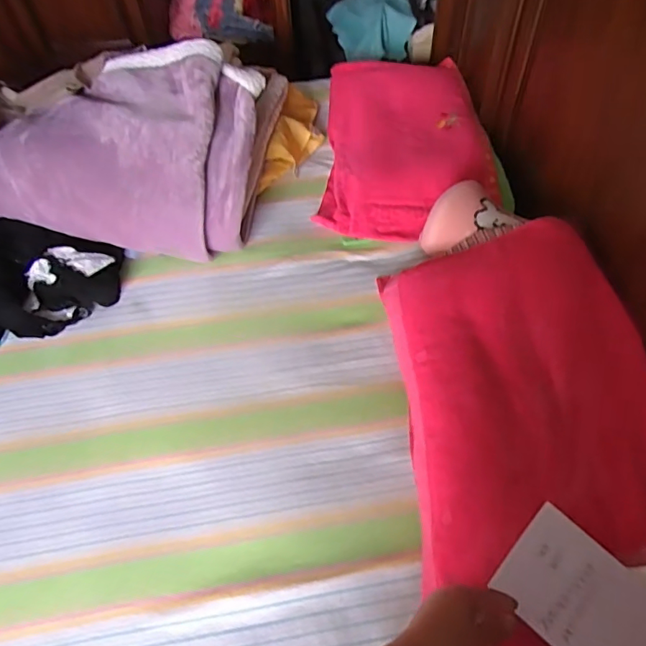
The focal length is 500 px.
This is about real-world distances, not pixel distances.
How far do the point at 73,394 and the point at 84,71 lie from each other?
2.395 ft

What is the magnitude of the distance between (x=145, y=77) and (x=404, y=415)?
0.886m

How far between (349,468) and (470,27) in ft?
3.973

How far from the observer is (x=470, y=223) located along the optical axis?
3.138 ft

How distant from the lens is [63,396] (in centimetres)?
95.0

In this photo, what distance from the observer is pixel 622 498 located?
0.667 m

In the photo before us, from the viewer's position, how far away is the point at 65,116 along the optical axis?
3.487 ft

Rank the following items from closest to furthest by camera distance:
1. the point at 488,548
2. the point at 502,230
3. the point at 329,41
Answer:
1. the point at 488,548
2. the point at 502,230
3. the point at 329,41

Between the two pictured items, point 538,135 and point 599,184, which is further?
point 538,135

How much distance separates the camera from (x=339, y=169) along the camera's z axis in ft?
3.957

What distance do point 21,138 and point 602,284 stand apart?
1157mm

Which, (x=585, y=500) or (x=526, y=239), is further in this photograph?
(x=526, y=239)

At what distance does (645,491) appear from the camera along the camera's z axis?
2.178 ft

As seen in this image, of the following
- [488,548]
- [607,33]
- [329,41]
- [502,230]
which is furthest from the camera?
[329,41]

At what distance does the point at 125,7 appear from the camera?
6.255ft

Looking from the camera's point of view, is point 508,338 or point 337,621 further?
point 508,338

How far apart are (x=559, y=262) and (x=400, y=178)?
47.9 centimetres

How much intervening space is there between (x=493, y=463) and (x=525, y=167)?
2.325 ft

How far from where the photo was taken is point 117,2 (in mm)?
1921

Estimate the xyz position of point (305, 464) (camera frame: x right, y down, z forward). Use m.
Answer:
(-0.026, 0.231, 0.852)

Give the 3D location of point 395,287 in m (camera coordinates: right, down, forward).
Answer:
(0.141, -0.071, 0.940)

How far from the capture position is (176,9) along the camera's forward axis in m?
2.097

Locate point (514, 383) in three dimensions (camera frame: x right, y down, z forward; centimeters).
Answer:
(29.6, 9.0, 76.1)
